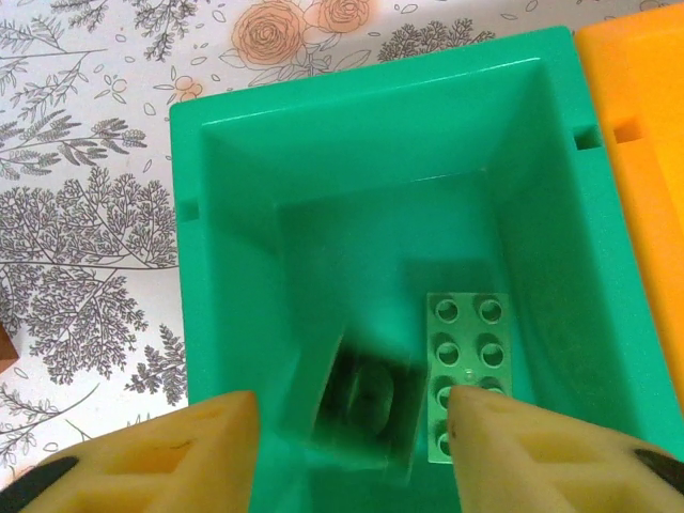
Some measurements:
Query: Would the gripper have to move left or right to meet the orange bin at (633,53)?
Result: Right
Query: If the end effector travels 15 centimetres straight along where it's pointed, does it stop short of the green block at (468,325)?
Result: Nope
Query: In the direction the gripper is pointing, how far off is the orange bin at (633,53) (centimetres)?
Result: 5.8 centimetres
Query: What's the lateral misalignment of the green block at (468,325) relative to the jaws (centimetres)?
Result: Right: 4.5 centimetres
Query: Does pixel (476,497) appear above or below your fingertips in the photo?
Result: Below
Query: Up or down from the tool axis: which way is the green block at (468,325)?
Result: Down
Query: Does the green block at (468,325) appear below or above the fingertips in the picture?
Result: Above
